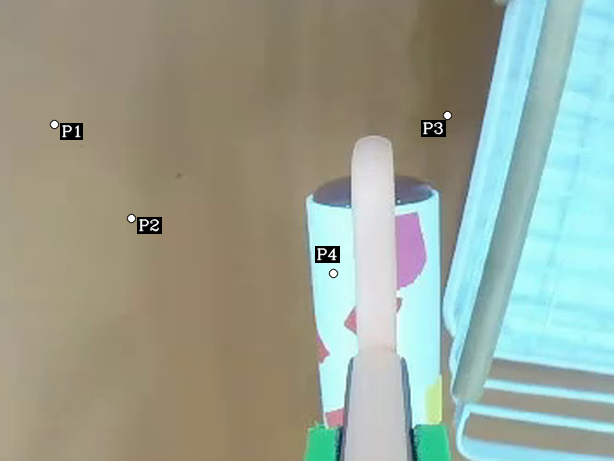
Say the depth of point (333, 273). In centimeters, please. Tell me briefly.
Measured from the camera, point (333, 273) is 17.8 cm away.
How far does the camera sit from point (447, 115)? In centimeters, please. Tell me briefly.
In this image, the depth of point (447, 115) is roughly 39.2 cm.
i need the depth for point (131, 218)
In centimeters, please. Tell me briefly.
Seen from the camera, point (131, 218) lies at a depth of 41.7 cm.
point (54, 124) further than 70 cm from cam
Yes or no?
no
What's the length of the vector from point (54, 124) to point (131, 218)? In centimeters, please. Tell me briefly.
The direct distance between point (54, 124) and point (131, 218) works out to 8.7 cm.
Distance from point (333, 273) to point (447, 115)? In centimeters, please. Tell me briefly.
Between point (447, 115) and point (333, 273), the distance is 24.5 cm.
